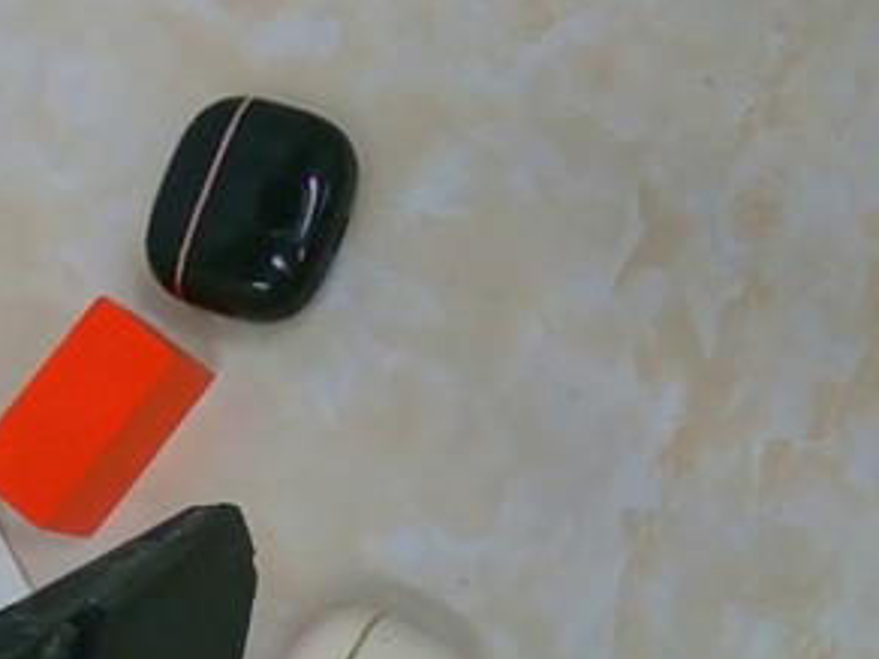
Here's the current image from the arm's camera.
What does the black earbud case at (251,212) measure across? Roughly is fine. Best guess: 44 millimeters.
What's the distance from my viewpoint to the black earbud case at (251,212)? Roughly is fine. Looks like 304 millimeters.
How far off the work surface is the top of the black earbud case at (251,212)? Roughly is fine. Its top is 24 millimeters up.
